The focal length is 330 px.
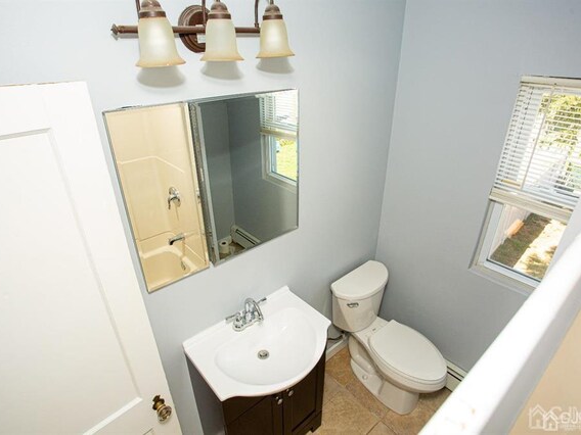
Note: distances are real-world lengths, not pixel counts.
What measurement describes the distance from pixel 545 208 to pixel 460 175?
0.38 m

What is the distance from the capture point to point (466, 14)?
4.69 ft

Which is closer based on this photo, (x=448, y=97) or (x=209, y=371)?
(x=209, y=371)

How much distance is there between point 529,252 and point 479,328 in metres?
0.50

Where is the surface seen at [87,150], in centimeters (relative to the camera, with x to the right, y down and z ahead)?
(-50, -16, 80)

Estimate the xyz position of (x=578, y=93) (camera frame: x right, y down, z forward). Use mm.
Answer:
(1136, -490, 1307)

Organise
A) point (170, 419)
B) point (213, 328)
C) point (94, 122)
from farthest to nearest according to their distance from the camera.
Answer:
point (213, 328) > point (170, 419) > point (94, 122)

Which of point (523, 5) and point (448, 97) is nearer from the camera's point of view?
point (523, 5)

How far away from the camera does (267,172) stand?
147 cm

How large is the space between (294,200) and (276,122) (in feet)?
1.28

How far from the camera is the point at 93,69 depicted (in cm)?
87

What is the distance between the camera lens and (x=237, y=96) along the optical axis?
1.19 meters

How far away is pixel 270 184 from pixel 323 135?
350 millimetres

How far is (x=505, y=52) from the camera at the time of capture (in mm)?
1376

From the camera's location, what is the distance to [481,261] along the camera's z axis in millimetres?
1809

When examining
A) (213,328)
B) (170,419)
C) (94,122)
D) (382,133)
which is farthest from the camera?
(382,133)

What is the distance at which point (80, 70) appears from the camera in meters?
0.85

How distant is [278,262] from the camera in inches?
65.1

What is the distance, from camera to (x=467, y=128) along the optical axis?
1.58 m

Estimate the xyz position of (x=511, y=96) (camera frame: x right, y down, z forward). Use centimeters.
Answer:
(94, -52, 141)

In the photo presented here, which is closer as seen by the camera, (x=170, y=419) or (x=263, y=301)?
(x=170, y=419)

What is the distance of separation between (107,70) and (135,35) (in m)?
0.13

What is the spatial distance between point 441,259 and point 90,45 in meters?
1.90
